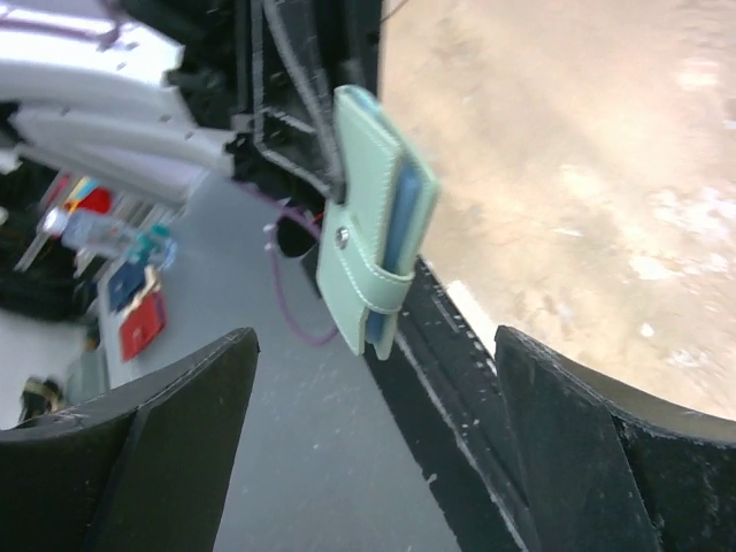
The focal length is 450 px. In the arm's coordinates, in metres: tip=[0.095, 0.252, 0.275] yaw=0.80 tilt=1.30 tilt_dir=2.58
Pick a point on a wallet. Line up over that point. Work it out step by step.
Wallet: at (374, 232)
Going straight down, the gripper lands at: (579, 399)
Offset right in the picture ~ -0.007 m
Offset up in the picture ~ 0.045 m
Picture right, in the arm's axes = (cos(yaw), sin(yaw)) = (cos(0.80), sin(0.80)) = (0.697, 0.717)
Picture up, in the arm's axes = (-sin(yaw), cos(yaw)) = (-0.717, 0.697)
Move = offset right * picture right + offset up * picture up = -0.007 * (0.697, 0.717) + 0.045 * (-0.717, 0.697) = (-0.037, 0.026) m
Goal = tip + move = (0.095, 0.252) + (-0.037, 0.026) = (0.058, 0.278) m
Length of the move = sqrt((-0.037)**2 + 0.026**2) = 0.045 m
Lined up before moving (within 0.02 m)? 0.045 >= 0.02, so no
